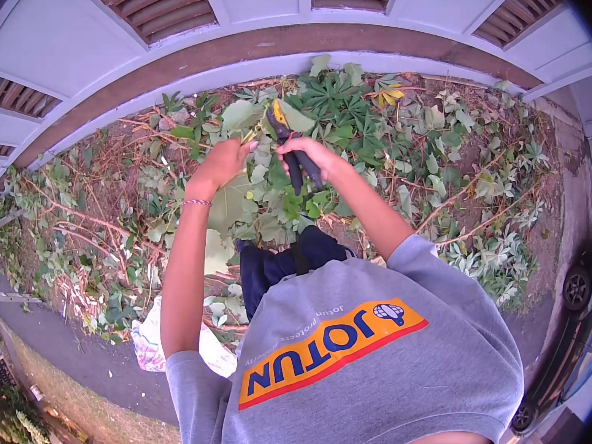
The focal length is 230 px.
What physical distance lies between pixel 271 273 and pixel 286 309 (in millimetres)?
208

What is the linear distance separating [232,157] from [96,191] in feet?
5.706

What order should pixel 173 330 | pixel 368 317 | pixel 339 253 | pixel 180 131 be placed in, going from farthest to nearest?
pixel 180 131 → pixel 339 253 → pixel 173 330 → pixel 368 317

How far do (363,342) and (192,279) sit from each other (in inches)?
9.51

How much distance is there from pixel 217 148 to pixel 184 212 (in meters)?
0.122

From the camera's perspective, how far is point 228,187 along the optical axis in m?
0.418

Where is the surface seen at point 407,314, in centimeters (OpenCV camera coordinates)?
(13.7, 11.1, 24.5)

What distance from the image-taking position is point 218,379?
0.245 m

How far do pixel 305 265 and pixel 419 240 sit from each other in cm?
21.9

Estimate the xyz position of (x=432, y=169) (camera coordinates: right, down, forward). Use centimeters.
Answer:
(82.3, -31.7, 121.3)

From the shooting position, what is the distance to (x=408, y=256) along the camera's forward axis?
352 millimetres

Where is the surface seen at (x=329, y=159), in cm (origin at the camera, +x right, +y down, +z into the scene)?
(5.9, -11.0, 40.0)

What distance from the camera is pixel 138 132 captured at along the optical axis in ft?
4.260

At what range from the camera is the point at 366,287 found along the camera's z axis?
305 millimetres

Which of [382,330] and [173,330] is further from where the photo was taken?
[173,330]

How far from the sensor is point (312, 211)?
4.473 ft

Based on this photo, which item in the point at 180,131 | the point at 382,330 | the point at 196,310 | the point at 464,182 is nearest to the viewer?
the point at 382,330

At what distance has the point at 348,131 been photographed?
1.217 meters

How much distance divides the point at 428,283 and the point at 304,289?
0.621ft

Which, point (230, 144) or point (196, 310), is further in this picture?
point (230, 144)

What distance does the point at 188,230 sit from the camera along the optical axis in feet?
1.014

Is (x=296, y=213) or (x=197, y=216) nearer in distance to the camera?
(x=197, y=216)

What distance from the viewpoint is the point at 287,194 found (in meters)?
1.320
